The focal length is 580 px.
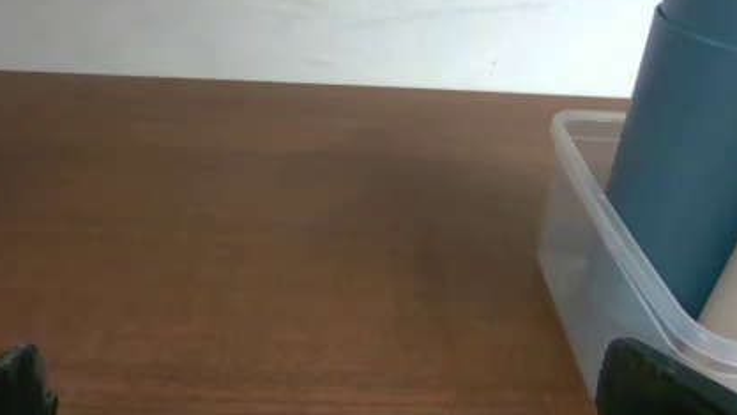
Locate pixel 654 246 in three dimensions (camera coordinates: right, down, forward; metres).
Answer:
(0.137, 0.018, 0.286)

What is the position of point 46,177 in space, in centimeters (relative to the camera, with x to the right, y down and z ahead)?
(-25.4, -2.3, 43.5)

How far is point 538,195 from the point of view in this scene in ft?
1.51

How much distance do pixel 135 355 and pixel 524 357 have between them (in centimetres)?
21.0

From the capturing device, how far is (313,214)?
1.370 ft

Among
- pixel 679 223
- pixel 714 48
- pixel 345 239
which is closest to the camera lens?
pixel 714 48

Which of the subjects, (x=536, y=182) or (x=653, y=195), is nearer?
(x=653, y=195)

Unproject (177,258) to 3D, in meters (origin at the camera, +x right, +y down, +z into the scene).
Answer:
(-0.125, 0.033, 0.370)

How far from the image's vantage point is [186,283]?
0.35 meters

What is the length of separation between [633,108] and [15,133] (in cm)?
49.1

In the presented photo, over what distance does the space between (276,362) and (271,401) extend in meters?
0.02

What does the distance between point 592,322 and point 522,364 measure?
4.7cm

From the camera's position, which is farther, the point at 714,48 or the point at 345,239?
the point at 345,239

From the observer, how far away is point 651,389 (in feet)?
0.28

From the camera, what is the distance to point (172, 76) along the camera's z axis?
612mm

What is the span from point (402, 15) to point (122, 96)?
0.30 metres

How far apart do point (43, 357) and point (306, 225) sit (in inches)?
7.14

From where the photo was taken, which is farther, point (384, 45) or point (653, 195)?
point (384, 45)

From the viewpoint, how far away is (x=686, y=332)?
0.703 ft

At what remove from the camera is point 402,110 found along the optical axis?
57.2cm

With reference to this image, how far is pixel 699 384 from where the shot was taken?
0.08 meters

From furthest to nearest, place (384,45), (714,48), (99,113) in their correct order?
(384,45), (99,113), (714,48)

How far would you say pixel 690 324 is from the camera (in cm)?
21.5
